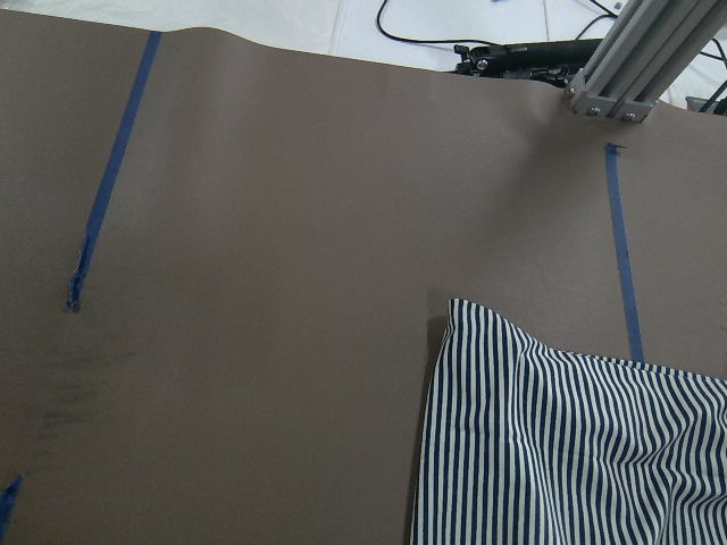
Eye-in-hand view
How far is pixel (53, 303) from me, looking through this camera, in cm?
around 34.9 centimetres
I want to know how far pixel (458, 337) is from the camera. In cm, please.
around 36.7 centimetres
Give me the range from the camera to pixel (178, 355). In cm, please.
around 34.5 centimetres
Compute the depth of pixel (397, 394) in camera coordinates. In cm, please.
around 35.3 centimetres
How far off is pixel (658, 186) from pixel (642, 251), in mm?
around 70 millimetres
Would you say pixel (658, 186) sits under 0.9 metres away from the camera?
yes
